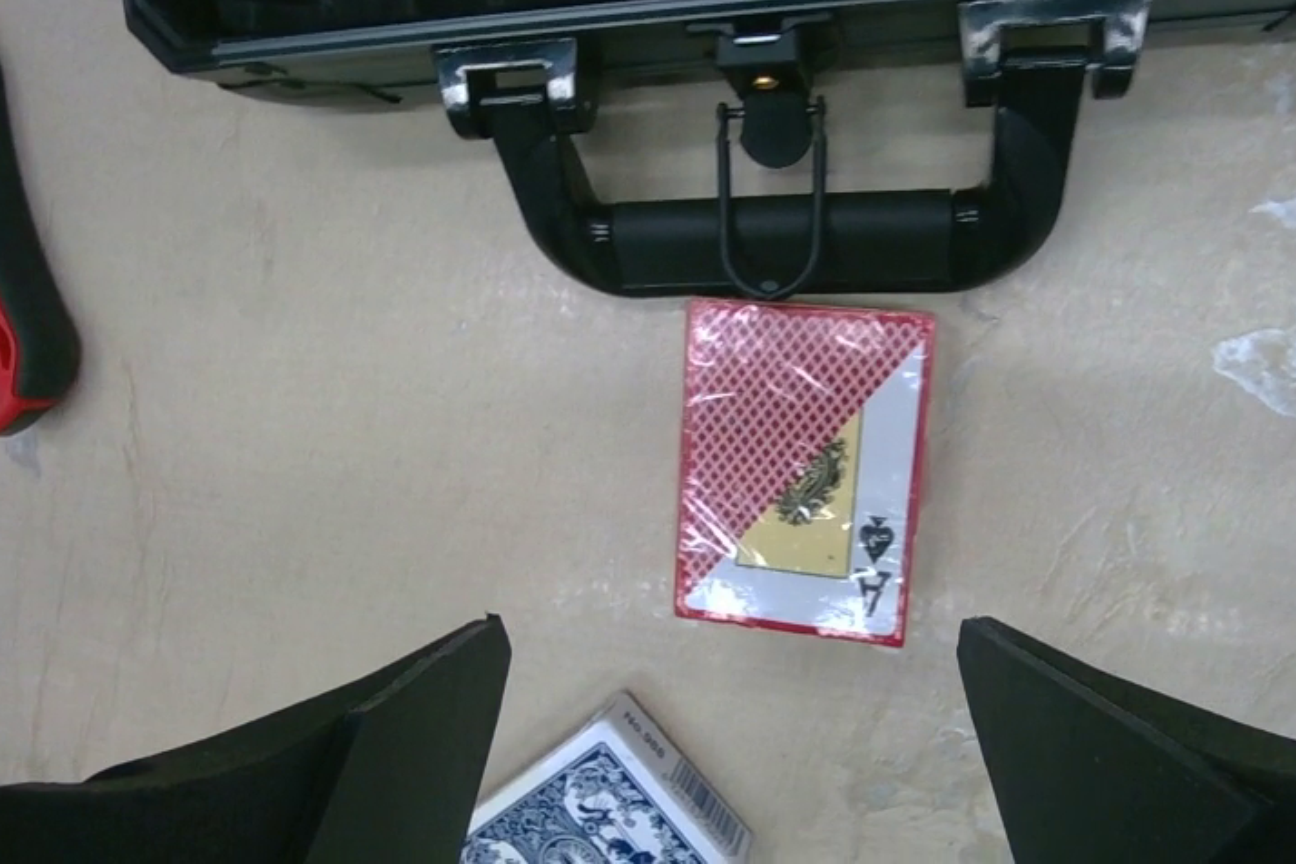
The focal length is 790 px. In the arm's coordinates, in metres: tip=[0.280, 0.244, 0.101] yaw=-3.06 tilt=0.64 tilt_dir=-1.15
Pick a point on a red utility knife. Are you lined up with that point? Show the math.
Red utility knife: at (17, 327)
Going straight down, the gripper lands at: (795, 535)
Offset right in the picture ≈ -0.260 m
Offset up in the picture ≈ 0.056 m
Picture right, in the arm's axes = (cos(yaw), sin(yaw)) = (cos(-3.06), sin(-3.06)) = (-0.997, -0.082)
Picture up, in the arm's axes = (-sin(yaw), cos(yaw)) = (0.082, -0.997)
Move = offset right × picture right + offset up × picture up = -0.260 × (-0.997, -0.082) + 0.056 × (0.082, -0.997) = (0.264, -0.035) m
Target = tip + move = (0.280, 0.244) + (0.264, -0.035) = (0.544, 0.209) m
Length of the move = √(0.264² + (-0.035)²) = 0.266 m
Lined up (within 0.02 m)? 0.266 ≥ 0.02, so no
